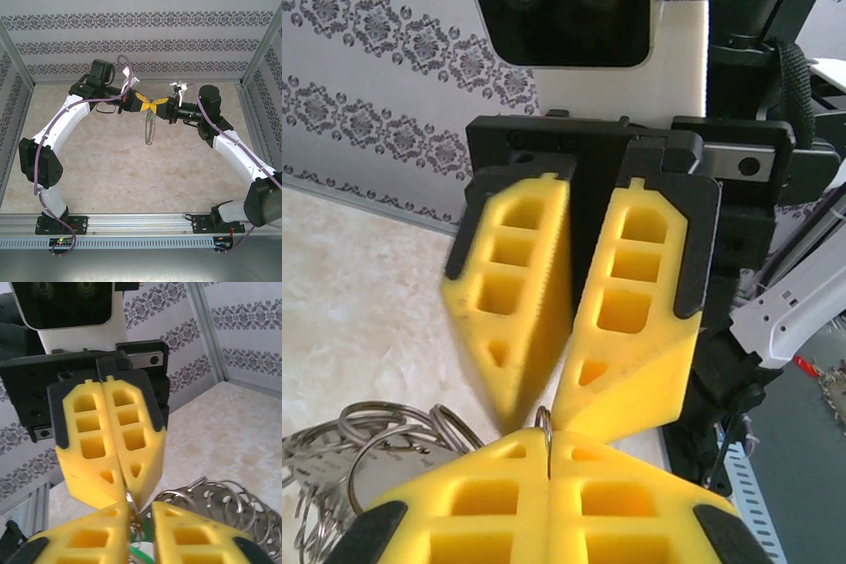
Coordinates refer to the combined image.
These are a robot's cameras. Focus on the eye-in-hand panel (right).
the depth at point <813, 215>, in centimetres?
About 78.1 cm from the camera.
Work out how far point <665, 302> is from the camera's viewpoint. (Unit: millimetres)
About 100 mm from the camera.
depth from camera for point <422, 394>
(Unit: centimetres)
Depth: 45.6 cm.
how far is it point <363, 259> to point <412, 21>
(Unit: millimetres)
I'd say 294 mm.
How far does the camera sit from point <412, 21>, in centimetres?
I'd estimate 55.1 cm.
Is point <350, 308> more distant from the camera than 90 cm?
No
